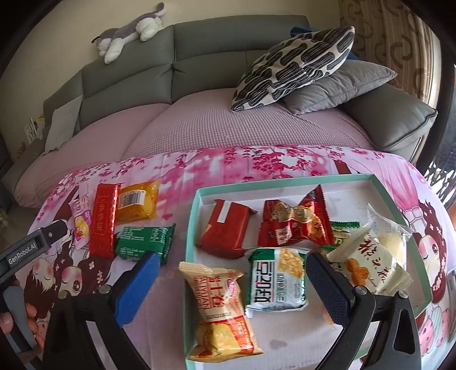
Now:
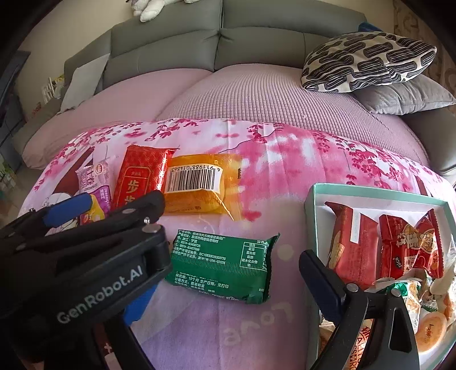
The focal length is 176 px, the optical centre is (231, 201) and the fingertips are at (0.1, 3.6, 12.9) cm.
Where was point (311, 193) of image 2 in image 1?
[196, 196]
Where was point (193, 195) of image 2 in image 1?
[130, 208]
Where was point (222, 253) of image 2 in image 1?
[142, 235]
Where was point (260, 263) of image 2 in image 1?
[160, 238]
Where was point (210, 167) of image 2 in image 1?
[138, 191]
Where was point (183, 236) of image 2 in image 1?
[126, 229]
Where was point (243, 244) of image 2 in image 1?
[152, 229]
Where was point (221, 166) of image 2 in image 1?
[145, 189]
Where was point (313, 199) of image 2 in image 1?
[196, 199]
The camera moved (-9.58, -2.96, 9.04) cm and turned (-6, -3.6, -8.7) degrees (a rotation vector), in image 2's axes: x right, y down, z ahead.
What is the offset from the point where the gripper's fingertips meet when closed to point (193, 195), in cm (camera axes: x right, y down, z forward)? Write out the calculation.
In image 1: (130, 208)
Lens distortion: too large to triangulate
Estimated depth: about 13.6 cm
Right of the camera = (x - centre x) * depth / focal length = (193 - 231) * 13.6 / 176 = -2.9 cm
Down from the camera = (y - centre y) * depth / focal length = (195 - 201) * 13.6 / 176 = -0.5 cm
Offset = (right, down, depth) - fingertips = (-2.9, -0.5, 13.6) - (0.1, 3.6, 12.9) = (-3.0, -4.1, 0.7) cm
Between the fingers? no
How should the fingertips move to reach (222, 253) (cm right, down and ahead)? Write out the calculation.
In image 1: (142, 235)
Lens distortion: too large to triangulate
Estimated depth: about 11.5 cm
Right of the camera = (x - centre x) * depth / focal length = (222 - 231) * 11.5 / 176 = -0.6 cm
Down from the camera = (y - centre y) * depth / focal length = (253 - 201) * 11.5 / 176 = 3.4 cm
Offset = (right, down, depth) - fingertips = (-0.6, 3.4, 11.5) - (0.1, 3.6, 12.9) = (-0.7, -0.2, -1.4) cm
Between the fingers? yes
